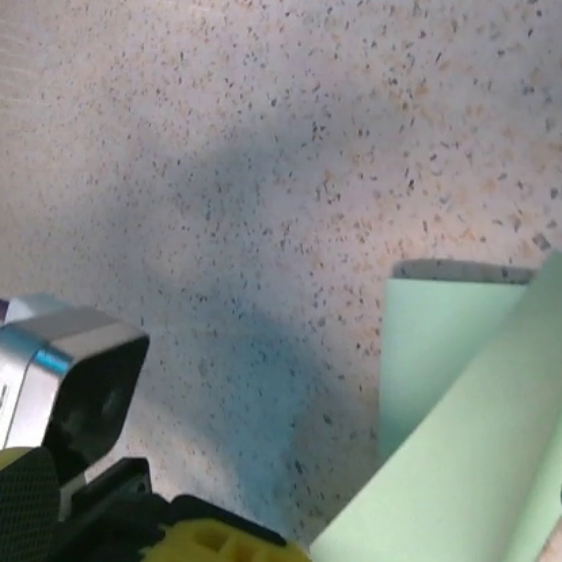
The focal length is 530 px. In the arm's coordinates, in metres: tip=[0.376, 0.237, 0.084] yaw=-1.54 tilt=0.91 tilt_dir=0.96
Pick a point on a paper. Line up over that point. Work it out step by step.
Paper: at (498, 372)
Going straight down, the gripper lands at: (456, 426)
Gap right in the image ≈ 0.007 m
Gap up in the image ≈ 0.013 m
Image right, in the arm's axes = (cos(yaw), sin(yaw)) = (cos(-1.54), sin(-1.54)) = (0.031, -1.000)
Image up, in the arm's axes = (-sin(yaw), cos(yaw)) = (1.000, 0.031)
Move = gap right * image right + gap up * image up = 0.007 * (0.031, -1.000) + 0.013 * (1.000, 0.031) = (0.013, -0.007) m
Goal = tip + move = (0.376, 0.237) + (0.013, -0.007) = (0.389, 0.230) m
Length of the move = sqrt(0.013^2 + (-0.007)^2) = 0.015 m
Lined up before the move (within 0.02 m)? 0.015 < 0.02, so yes
